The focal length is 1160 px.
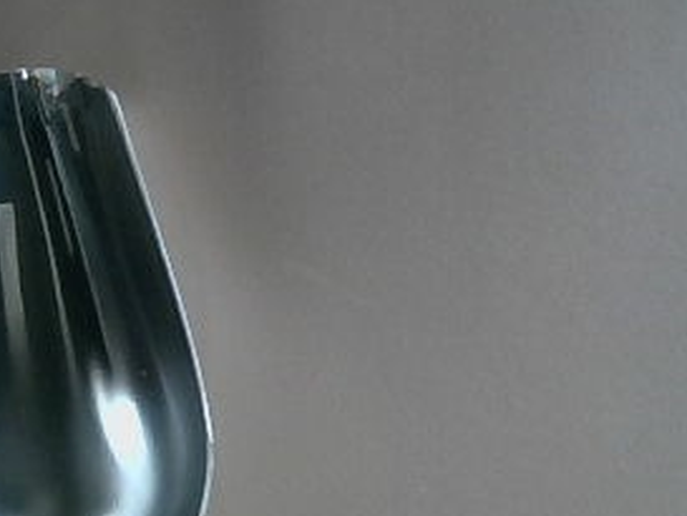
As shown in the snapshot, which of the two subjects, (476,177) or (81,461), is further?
(476,177)

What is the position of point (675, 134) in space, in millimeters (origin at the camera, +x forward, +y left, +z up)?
(310, -84, 31)

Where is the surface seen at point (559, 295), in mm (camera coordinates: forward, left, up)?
(307, -55, -10)

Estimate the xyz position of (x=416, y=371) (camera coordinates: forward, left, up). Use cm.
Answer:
(30.4, -1.9, -3.0)

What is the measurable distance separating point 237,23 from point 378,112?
4.2 cm

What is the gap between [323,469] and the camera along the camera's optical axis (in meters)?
0.302

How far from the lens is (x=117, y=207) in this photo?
27.8 cm

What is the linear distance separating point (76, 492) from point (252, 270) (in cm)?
7.3

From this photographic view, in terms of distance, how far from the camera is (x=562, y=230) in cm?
30.7

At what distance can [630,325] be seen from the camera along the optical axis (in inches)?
12.13

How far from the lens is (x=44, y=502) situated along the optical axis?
26.8cm

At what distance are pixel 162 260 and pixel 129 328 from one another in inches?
0.71

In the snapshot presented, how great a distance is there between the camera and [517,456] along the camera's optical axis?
0.306 metres

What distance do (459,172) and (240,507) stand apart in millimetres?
104

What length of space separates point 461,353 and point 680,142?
0.077 m

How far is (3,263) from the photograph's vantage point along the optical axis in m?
0.274

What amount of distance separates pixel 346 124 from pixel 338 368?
63 mm

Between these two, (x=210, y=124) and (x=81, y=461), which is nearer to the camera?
(x=81, y=461)

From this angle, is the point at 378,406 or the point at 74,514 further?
the point at 378,406

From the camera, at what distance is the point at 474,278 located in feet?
1.002

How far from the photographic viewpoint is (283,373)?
11.87 inches
